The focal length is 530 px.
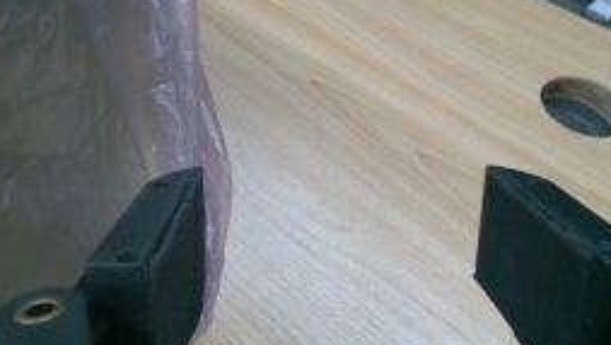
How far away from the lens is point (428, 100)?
0.301m

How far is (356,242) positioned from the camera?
24.0 centimetres

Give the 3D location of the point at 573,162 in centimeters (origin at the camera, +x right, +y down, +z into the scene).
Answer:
(14.1, -0.5, 27.7)

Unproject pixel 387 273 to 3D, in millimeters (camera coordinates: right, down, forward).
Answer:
(36, 44, 231)

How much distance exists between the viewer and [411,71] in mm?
316

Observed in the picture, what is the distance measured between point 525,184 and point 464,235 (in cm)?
15.9

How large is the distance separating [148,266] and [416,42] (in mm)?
299

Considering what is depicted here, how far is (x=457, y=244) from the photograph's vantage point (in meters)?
0.242

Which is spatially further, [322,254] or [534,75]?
[534,75]

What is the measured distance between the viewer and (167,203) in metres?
0.082

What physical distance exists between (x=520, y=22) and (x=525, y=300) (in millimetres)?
312

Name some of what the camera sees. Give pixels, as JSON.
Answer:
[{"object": "bag", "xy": [3, 80]}]

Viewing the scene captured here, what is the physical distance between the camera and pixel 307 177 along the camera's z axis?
0.262 m

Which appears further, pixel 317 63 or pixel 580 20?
pixel 580 20

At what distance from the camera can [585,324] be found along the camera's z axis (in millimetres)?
73

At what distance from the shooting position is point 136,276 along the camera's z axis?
6.4 cm

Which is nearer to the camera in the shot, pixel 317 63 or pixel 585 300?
pixel 585 300

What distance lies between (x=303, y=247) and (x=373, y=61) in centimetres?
13.7
